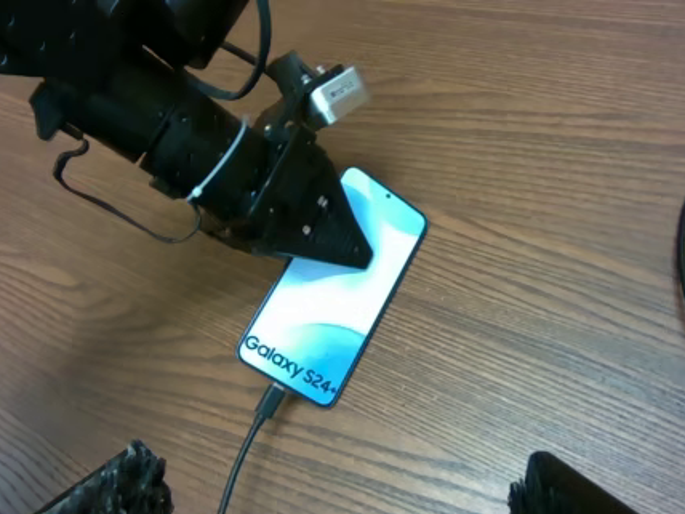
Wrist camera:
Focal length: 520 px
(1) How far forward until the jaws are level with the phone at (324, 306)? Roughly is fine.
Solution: Still 25 centimeters.
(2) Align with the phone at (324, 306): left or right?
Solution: left
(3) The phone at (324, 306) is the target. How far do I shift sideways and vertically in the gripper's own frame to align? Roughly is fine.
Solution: It's 2 centimeters to the left and 9 centimeters down.
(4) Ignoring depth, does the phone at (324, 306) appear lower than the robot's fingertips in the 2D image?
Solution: No.
